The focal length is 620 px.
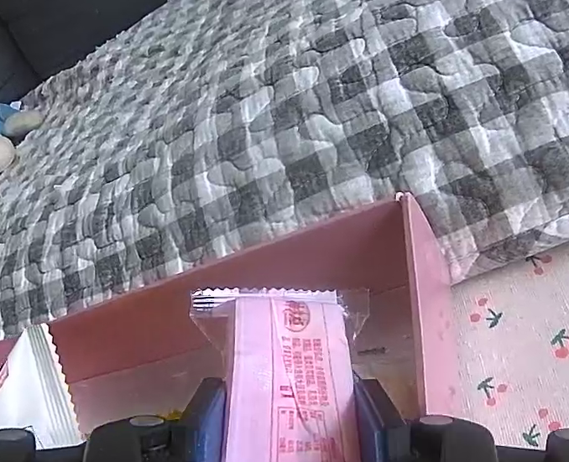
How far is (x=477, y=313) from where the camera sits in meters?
0.228

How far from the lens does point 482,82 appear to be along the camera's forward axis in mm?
231

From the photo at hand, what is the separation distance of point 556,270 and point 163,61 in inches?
15.84

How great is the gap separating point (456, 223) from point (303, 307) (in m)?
0.099

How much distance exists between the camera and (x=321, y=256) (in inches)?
9.16

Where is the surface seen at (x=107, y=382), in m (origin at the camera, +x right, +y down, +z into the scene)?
(-0.090, 0.077, 0.302)

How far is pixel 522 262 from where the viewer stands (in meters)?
0.232

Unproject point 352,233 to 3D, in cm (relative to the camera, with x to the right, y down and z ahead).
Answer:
(2.5, 0.1, 22.5)

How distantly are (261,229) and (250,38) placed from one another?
15.7cm

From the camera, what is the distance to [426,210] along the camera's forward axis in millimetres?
236

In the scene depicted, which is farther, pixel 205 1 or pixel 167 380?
pixel 205 1

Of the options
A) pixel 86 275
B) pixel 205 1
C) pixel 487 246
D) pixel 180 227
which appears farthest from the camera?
pixel 205 1

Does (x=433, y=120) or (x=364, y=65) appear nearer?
(x=433, y=120)

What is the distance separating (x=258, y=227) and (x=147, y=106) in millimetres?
201

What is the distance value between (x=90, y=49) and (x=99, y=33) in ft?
0.081

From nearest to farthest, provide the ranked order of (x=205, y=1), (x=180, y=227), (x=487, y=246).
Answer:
(x=487, y=246)
(x=180, y=227)
(x=205, y=1)

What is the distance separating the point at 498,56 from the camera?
23.0 centimetres

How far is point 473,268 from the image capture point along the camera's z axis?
0.232 m

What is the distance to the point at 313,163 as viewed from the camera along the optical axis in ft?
0.861

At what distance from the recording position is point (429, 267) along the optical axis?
0.205m

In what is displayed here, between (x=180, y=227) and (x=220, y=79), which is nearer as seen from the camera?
(x=180, y=227)

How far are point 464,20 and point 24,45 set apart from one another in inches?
27.89

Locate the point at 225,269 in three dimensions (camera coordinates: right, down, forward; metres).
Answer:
(-0.023, 0.015, 0.246)
